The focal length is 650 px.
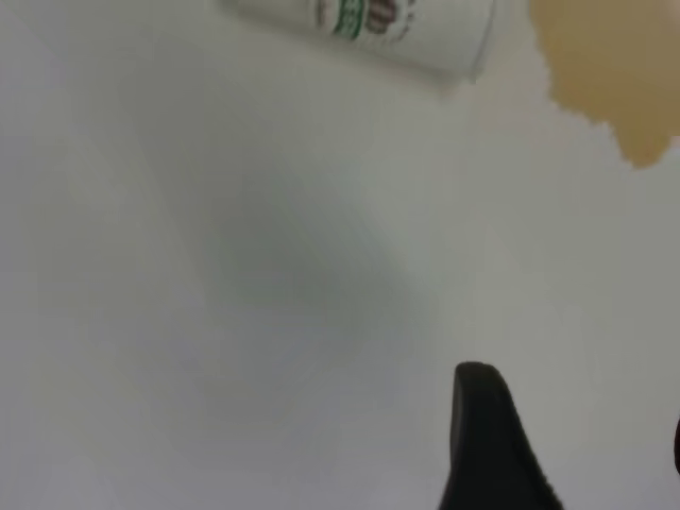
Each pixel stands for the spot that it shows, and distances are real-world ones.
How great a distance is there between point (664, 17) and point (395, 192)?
0.17 m

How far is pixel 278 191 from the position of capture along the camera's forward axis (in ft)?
1.14

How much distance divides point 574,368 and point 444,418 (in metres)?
0.08

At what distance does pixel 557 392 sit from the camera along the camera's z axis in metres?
0.36

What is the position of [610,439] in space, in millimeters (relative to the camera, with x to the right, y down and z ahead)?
(145, 97, 361)

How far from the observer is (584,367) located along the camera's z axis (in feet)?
1.18

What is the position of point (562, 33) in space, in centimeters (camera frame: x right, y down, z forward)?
(11.5, -12.3, 35.2)

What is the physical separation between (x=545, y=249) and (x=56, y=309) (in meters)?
0.26

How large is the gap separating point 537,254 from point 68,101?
0.854 feet

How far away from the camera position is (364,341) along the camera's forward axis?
13.89 inches

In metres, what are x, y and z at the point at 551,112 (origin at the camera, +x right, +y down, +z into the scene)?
(0.110, -0.082, 0.354)

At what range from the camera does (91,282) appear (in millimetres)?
344

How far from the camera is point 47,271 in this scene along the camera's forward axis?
0.34m

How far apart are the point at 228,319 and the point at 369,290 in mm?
77

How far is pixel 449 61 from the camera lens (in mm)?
316

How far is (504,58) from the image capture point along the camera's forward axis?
0.35 metres

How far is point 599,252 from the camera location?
0.36 meters

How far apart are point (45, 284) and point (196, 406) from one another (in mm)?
101
